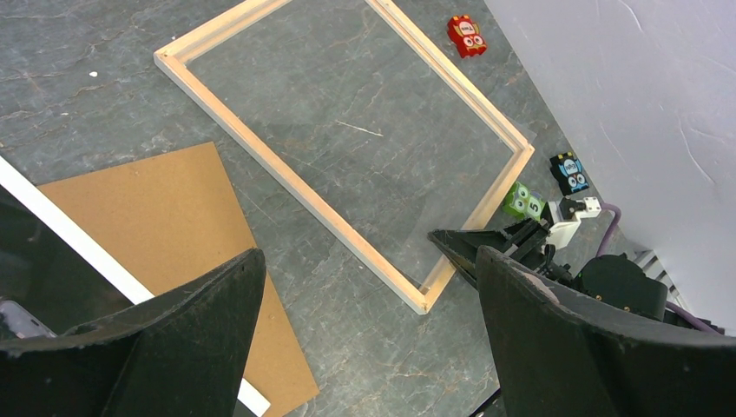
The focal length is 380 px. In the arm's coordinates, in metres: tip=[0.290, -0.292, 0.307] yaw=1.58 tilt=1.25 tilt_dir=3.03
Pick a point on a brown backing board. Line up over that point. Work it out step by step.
Brown backing board: pixel (154, 206)
Spot straight below the gripper: (274, 313)
Error right in the image ≈ -0.130 m
Error up in the image ≈ 0.102 m
Image right, in the arm's axes = (cos(yaw), sin(yaw)) = (cos(1.58), sin(1.58)) = (-0.009, 1.000)
Image up, in the arm's axes = (-sin(yaw), cos(yaw)) = (-1.000, -0.009)
Move = error right × image right + error up × image up = -0.130 × (-0.009, 1.000) + 0.102 × (-1.000, -0.009) = (-0.101, -0.131) m
New position = tip + move = (0.290, -0.292) + (-0.101, -0.131) = (0.189, -0.423) m
Length of the move = √((-0.101)² + (-0.131)²) = 0.165 m
Already lined up (within 0.02 m)? 0.165 ≥ 0.02, so no
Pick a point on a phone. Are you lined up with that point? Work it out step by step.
Phone: pixel (23, 325)
Spot straight below the gripper: (274, 313)
Error right in the image ≈ -0.212 m
Error up in the image ≈ -0.016 m
Image right, in the arm's axes = (cos(yaw), sin(yaw)) = (cos(1.58), sin(1.58)) = (-0.009, 1.000)
Image up, in the arm's axes = (-sin(yaw), cos(yaw)) = (-1.000, -0.009)
Move = error right × image right + error up × image up = -0.212 × (-0.009, 1.000) + (-0.016) × (-1.000, -0.009) = (0.018, -0.212) m
New position = tip + move = (0.290, -0.292) + (0.018, -0.212) = (0.308, -0.504) m
Length of the move = √(0.018² + (-0.212)²) = 0.213 m
Lined up (within 0.02 m)? 0.213 ≥ 0.02, so no
